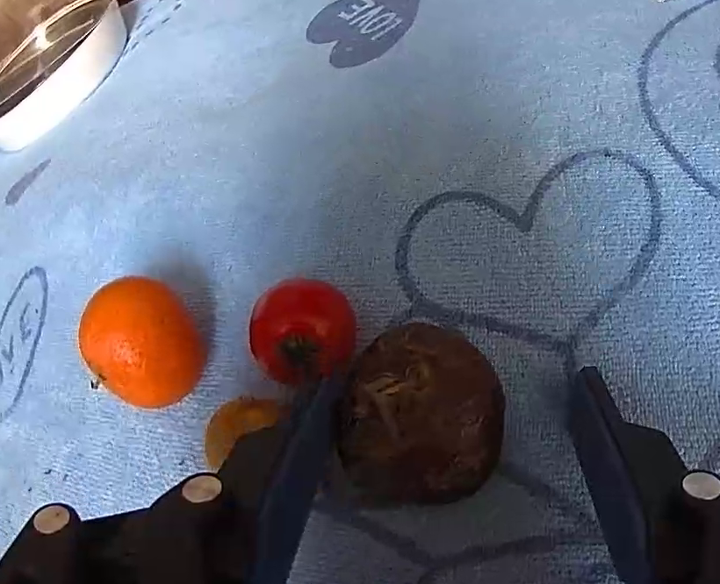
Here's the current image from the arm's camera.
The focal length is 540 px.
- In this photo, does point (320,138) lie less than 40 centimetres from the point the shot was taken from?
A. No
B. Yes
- B.
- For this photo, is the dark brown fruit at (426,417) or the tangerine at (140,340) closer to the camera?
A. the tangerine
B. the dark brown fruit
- B.
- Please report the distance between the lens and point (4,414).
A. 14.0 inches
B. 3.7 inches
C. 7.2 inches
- C.
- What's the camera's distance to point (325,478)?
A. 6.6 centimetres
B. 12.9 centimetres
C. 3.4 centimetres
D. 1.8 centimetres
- B.
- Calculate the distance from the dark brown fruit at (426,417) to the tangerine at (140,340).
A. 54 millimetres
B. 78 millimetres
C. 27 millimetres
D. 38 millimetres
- B.
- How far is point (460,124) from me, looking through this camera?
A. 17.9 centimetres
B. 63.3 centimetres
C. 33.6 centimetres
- A.
